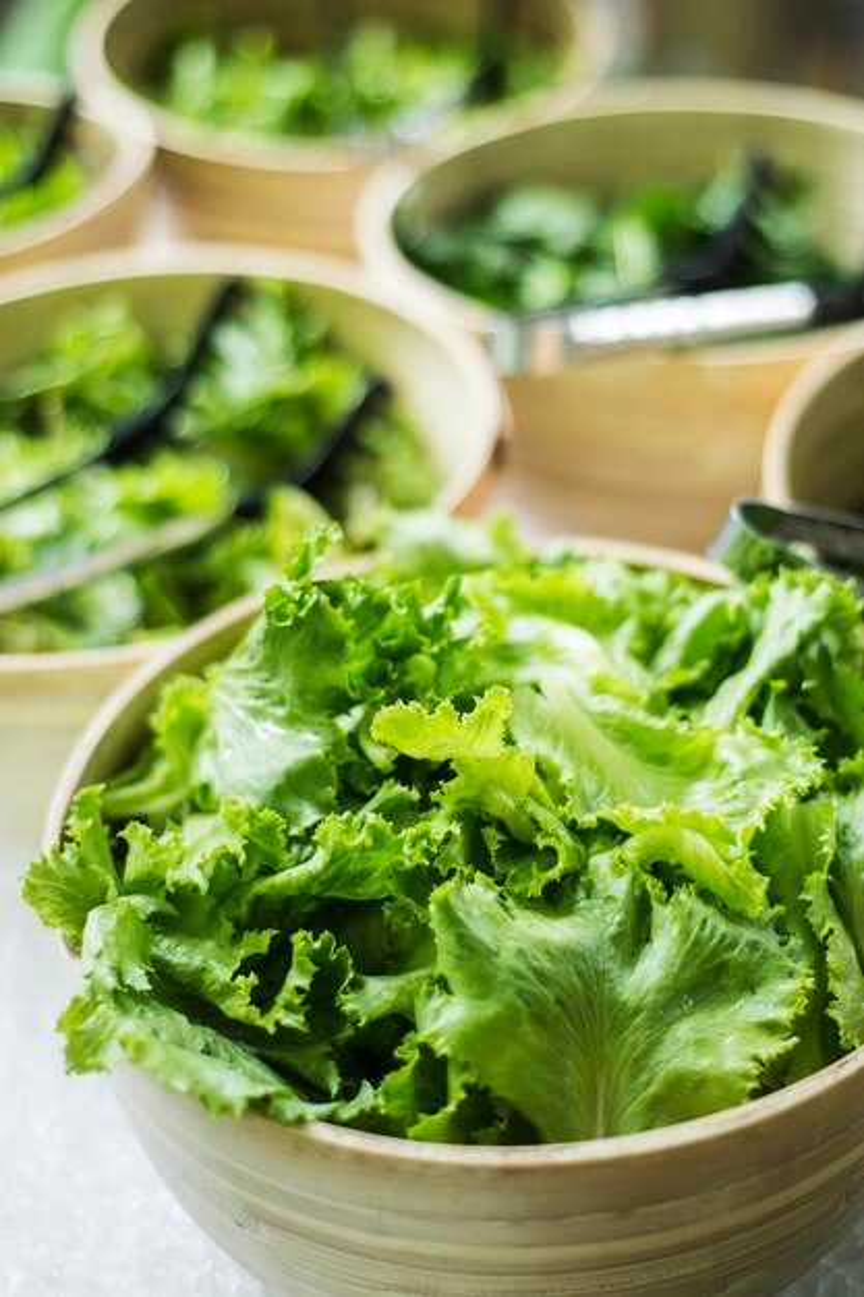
<question>How far away from the viewer does the black serving tong at (x=726, y=235) sit, in cm? Leave out the unit.</question>
<answer>141</answer>
<question>So how far away from us is the tong handle at (x=651, y=324) in this picture, in cm? Leave out the unit.</question>
<answer>123</answer>
<question>Does the tong handle at (x=651, y=324) surpass 4 cm in width?</question>
<answer>no</answer>
